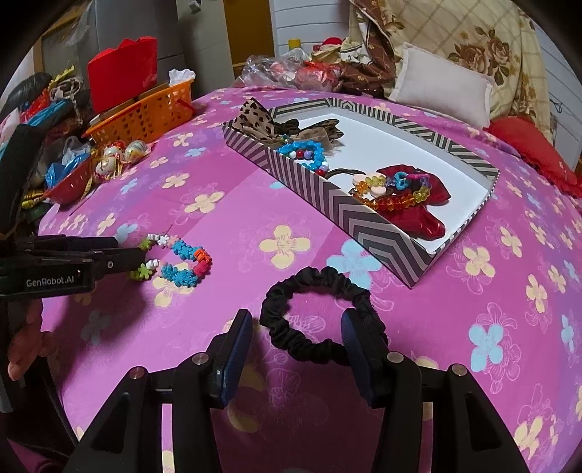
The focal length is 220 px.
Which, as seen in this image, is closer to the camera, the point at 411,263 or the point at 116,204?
the point at 411,263

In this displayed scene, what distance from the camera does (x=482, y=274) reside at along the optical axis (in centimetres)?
13.4

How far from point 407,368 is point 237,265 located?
0.129m

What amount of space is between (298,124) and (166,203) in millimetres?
204

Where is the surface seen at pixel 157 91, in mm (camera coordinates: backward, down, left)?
(-362, -413, 334)

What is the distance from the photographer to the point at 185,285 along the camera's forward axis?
15.0cm

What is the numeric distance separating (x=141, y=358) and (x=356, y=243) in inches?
6.90

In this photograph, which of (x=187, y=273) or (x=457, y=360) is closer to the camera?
(x=457, y=360)

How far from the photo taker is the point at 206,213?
0.662 ft

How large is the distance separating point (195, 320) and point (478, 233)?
0.833ft

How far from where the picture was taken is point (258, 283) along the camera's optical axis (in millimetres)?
149

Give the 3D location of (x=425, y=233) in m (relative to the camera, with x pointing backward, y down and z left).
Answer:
(-0.153, -0.020, -0.104)

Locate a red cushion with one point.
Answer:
(538,156)

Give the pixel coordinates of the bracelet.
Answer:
(182, 262)

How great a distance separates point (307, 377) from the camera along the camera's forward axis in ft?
0.354

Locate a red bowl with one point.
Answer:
(69, 186)

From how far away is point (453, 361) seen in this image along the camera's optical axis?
10.0cm

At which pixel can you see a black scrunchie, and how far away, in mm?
(317, 275), 136 mm

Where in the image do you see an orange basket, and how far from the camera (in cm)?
(146,113), 36.7 cm

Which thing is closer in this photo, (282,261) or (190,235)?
(282,261)

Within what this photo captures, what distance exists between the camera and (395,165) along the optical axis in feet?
0.690

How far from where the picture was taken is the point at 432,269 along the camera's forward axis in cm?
14.3

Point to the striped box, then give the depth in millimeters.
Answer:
[309,182], 172 millimeters
